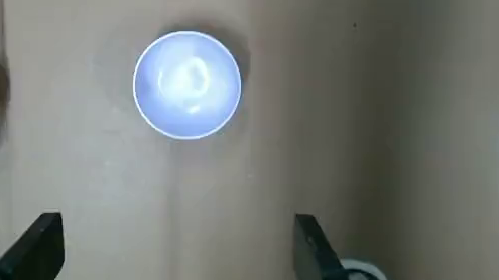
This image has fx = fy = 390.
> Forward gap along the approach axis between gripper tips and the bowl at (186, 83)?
0.368 m
